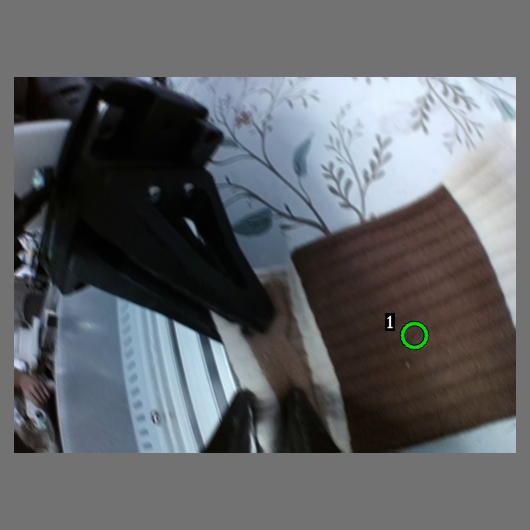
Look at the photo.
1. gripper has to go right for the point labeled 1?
Yes.
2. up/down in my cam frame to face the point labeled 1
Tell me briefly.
Go up to aim at the point labeled 1.
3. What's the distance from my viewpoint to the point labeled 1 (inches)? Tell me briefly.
About 2.9 inches from the camera.
